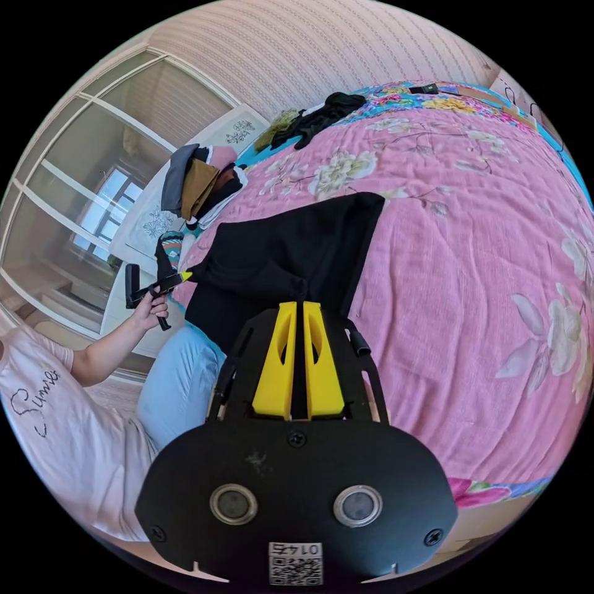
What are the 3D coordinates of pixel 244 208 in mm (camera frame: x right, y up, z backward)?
(-198, 347, -573)

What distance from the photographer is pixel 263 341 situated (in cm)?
8.6

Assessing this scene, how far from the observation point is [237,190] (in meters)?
0.716

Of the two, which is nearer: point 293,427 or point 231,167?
point 293,427

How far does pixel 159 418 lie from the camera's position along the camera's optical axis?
0.292 metres

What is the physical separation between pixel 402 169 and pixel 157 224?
156.9cm

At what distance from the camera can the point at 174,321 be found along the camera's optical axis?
4.369ft

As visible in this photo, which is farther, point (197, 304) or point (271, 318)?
point (197, 304)

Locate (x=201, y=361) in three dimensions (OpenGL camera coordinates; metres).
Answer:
(-0.310, -0.188, -0.492)

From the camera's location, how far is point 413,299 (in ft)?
0.536

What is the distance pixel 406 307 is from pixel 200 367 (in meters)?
0.561

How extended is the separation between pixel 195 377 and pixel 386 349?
20.26 inches

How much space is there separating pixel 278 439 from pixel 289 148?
0.983 metres

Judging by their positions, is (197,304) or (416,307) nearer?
(416,307)

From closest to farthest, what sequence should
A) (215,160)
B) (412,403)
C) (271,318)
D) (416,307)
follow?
(271,318) < (412,403) < (416,307) < (215,160)

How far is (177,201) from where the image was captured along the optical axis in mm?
577

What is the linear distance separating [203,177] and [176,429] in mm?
888

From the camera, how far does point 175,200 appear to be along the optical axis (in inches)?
22.63

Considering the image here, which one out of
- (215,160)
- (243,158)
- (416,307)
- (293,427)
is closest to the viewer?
(293,427)

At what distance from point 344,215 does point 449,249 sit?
0.480ft

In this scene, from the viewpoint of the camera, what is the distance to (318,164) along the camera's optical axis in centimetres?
41.3

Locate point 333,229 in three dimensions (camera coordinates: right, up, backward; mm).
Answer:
(51, 102, -227)

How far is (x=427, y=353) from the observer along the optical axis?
13.6 centimetres
